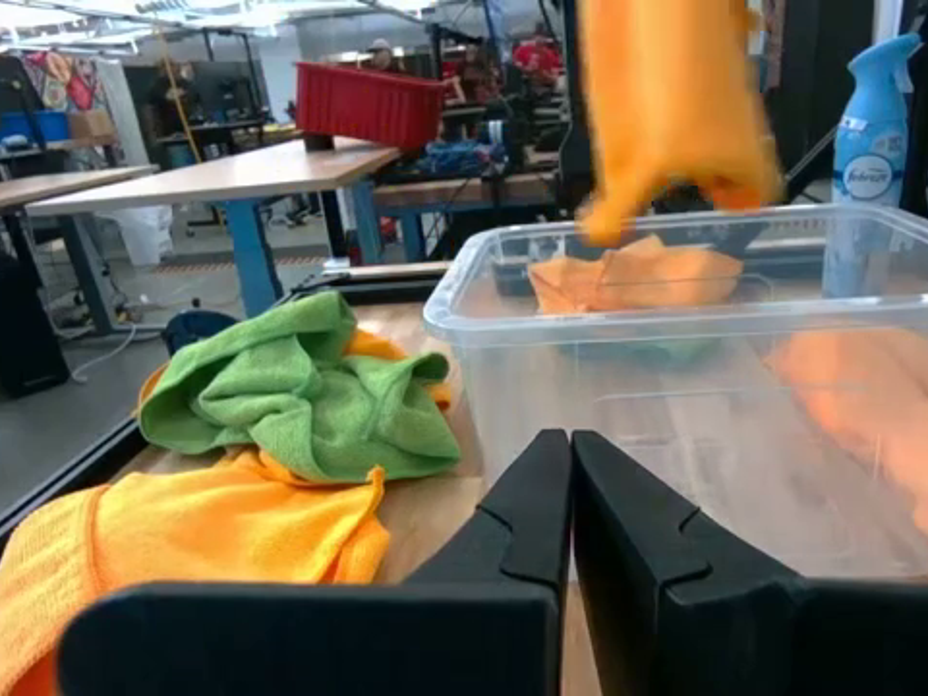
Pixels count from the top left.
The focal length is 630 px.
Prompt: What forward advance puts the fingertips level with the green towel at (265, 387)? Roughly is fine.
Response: 31 centimetres

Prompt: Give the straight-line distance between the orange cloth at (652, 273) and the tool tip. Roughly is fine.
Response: 31 centimetres

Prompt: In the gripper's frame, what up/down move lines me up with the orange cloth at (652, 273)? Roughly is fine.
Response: 3 centimetres down

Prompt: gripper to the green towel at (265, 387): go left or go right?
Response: left

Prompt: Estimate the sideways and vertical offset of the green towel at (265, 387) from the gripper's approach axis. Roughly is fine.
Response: 19 centimetres left, then 12 centimetres down

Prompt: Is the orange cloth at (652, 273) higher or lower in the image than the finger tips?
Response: higher

